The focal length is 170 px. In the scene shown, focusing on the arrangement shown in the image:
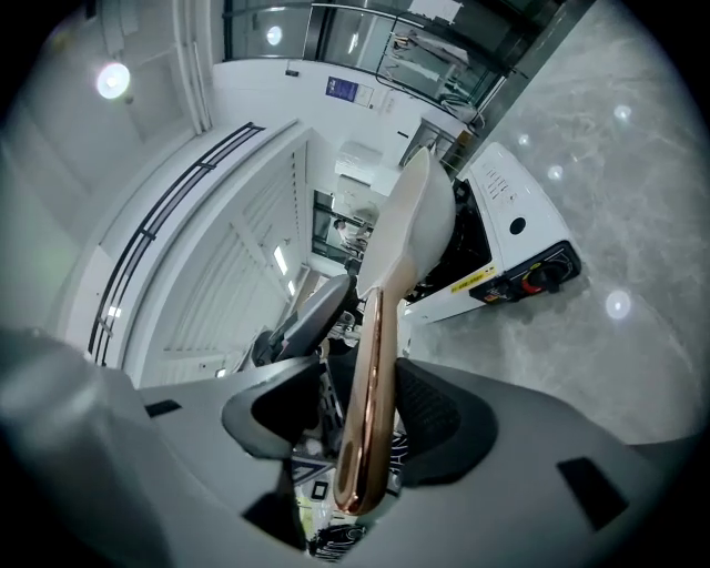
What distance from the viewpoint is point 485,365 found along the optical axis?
181 mm

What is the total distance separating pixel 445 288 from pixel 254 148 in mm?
2440

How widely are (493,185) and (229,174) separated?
87.31 inches

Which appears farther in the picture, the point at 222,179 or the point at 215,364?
the point at 215,364

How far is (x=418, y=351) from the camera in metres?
0.344

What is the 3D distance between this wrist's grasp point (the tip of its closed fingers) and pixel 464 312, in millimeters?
228

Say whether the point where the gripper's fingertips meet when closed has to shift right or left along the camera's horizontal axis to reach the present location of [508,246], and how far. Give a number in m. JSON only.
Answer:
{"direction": "right", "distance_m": 0.168}

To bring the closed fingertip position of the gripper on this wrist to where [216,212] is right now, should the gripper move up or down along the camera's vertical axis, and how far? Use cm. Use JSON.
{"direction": "up", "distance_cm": 68.9}

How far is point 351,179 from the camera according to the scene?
2.383 m

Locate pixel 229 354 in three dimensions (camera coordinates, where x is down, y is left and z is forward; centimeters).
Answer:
(131.1, 220.4, 237.5)

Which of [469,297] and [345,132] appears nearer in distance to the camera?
[469,297]

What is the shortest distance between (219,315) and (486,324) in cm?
305.4

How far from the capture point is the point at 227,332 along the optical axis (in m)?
2.502

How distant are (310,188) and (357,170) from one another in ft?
4.442

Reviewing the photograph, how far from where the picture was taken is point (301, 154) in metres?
2.429

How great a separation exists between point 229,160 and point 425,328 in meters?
2.344

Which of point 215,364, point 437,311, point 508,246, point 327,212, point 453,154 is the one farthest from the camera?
point 327,212

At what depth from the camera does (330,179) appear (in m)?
2.845

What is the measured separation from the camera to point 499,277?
144 mm

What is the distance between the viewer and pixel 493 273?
0.151 m

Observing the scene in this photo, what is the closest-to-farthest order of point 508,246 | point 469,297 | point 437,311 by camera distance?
point 508,246
point 469,297
point 437,311

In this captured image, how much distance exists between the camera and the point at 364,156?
6.819 feet

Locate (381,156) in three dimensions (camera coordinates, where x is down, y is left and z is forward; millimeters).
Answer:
(-1826, -382, 2158)

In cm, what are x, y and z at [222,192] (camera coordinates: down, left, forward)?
(-88.6, 135.1, 132.5)

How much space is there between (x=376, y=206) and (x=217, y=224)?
7.455 ft

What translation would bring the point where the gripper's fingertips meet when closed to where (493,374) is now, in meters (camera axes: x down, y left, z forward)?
(0.070, -0.185, 0.057)

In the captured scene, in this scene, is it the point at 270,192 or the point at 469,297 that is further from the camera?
the point at 270,192
